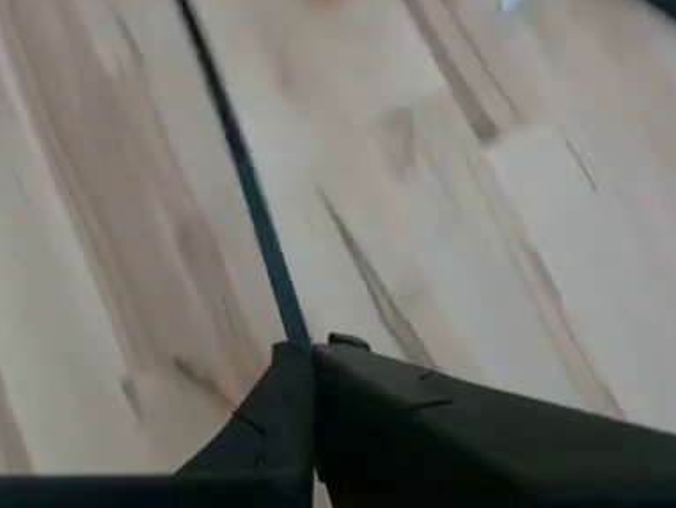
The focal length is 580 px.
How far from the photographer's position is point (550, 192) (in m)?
0.257

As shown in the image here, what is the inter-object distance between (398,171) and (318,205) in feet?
0.122

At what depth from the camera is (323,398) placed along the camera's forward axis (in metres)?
0.090

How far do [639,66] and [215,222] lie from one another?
198mm

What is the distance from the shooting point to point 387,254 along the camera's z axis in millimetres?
244

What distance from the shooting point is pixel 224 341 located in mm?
230

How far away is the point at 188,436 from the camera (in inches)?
8.74

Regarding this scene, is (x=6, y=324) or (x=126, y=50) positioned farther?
(x=126, y=50)

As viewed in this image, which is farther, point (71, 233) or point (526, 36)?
point (526, 36)

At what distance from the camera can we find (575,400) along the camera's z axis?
24.2 centimetres

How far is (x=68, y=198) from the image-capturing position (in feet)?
0.767

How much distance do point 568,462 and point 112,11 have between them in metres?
0.269

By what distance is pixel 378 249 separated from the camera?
9.62 inches

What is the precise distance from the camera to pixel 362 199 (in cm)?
24.8

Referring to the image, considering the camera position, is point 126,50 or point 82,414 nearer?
point 82,414

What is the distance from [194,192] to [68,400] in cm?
10.0

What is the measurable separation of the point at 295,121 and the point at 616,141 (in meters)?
0.138

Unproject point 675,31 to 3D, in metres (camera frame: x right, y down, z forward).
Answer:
(0.147, -0.098, 0.276)

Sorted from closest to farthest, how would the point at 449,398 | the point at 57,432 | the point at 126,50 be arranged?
the point at 449,398, the point at 57,432, the point at 126,50

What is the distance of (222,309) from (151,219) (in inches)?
1.94

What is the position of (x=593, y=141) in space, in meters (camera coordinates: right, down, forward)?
(0.108, -0.048, 0.263)

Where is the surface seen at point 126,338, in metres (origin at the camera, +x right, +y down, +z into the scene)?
(-0.087, 0.035, 0.226)

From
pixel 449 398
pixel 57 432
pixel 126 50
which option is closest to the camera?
pixel 449 398
